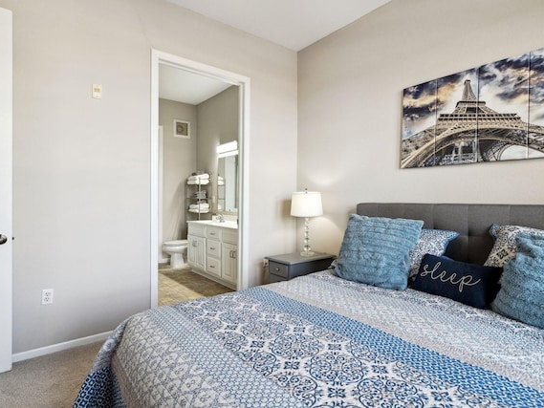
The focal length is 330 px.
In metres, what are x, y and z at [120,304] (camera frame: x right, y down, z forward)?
(-1.19, 0.79, 2.64)

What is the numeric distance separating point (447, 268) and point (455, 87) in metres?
1.34

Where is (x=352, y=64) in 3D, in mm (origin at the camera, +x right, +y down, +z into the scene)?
(762, -1320, 3067)

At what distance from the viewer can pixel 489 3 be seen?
6.92 ft

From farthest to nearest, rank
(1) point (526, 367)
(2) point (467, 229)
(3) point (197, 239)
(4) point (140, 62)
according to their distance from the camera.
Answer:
1. (3) point (197, 239)
2. (4) point (140, 62)
3. (2) point (467, 229)
4. (1) point (526, 367)

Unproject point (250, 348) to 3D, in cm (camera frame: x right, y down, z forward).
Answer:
(-7, 51, 116)

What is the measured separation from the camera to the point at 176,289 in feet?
13.0

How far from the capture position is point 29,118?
2.25m

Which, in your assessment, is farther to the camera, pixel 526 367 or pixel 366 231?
pixel 366 231

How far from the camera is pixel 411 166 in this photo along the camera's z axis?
8.39ft

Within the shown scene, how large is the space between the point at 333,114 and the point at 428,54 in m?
1.02

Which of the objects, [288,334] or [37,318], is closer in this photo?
[288,334]

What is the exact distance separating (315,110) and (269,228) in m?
1.36

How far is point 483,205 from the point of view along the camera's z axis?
2060mm

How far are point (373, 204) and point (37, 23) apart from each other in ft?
9.14

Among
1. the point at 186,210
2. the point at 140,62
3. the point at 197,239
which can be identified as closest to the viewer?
the point at 140,62

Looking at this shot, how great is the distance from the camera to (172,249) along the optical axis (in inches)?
197

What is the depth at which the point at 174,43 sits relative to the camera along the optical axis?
9.33 ft

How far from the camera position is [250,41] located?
3.33 meters

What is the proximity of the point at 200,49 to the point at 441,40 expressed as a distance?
6.60ft

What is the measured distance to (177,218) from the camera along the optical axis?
5525 mm

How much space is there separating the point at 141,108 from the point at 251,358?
227 centimetres
